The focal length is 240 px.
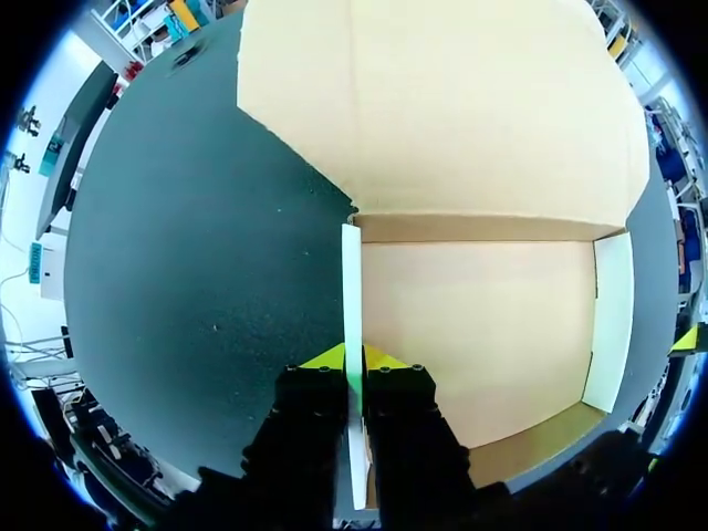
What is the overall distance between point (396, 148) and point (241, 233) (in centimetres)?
10.4

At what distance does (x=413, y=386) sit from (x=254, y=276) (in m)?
0.102

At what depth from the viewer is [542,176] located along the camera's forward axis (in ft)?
0.369

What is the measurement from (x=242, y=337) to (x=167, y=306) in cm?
7.2

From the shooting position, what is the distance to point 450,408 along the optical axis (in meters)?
0.106

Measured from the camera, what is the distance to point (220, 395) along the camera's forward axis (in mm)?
118

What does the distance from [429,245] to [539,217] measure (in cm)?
7.9

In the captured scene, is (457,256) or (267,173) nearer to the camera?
(457,256)

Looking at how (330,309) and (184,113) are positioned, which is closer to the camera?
(330,309)

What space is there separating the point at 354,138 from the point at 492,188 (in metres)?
0.086

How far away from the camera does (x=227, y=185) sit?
135mm

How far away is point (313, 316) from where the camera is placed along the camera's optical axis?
0.397 ft

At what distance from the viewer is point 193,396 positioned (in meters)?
0.119

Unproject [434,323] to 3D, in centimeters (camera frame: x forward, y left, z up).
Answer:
(11.0, -3.9, -3.2)

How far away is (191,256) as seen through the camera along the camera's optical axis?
0.131m

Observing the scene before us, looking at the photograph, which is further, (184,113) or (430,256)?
(184,113)

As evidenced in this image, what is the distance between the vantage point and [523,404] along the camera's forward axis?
3.98 inches

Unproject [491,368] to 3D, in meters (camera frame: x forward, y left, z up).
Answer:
(0.106, -0.077, -0.062)

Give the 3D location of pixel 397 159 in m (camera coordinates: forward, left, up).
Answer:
(0.121, -0.023, 0.056)

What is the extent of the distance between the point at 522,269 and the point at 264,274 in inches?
5.84

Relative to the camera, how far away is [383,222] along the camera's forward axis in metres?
0.116
